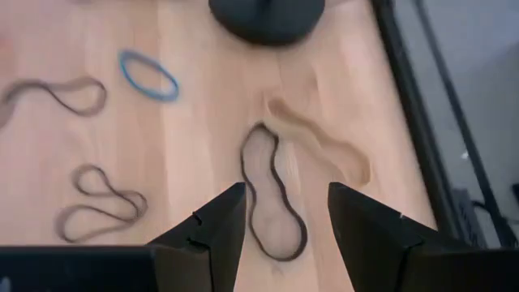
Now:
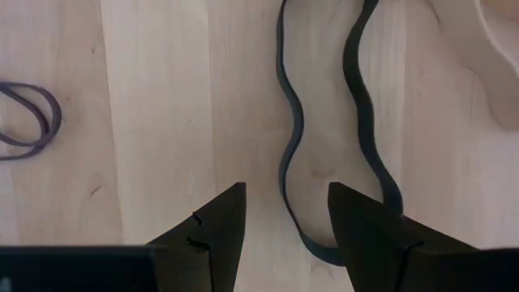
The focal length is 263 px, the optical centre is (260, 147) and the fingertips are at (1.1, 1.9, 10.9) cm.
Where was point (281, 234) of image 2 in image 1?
[251, 252]
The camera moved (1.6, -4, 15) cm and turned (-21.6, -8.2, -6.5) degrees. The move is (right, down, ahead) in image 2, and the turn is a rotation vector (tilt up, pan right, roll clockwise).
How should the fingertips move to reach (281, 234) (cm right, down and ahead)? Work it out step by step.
Match in image 1: (251, 252)
Lens distortion: small
With the camera's turn undone = (251, 252) rotated by (21.6, 8.2, 6.5) degrees = (283, 148)
Parallax in y = 148 - 234 = -86 px
Pixels from centre = 148 - 147 = 1 px
Depth = (focal length × move down - pixels from centre × move ahead) / parallax = (263 × (-4) - 1 × 15) / (-86) = (-1052 - 15) / (-86) = -1067 / (-86) = 12.4 cm
Right of the camera = (x - centre x) × depth / focal length = (281 - 260) × 12.4 / 263 = 1.0 cm
Down from the camera = (y - centre y) × depth / focal length = (234 - 147) × 12.4 / 263 = 4.1 cm
Offset = (right, down, depth) - fingertips = (1.0, 4.1, 12.4) - (1.1, 1.9, 10.9) = (-0.1, 2.2, 1.5) cm
Between the fingers? no
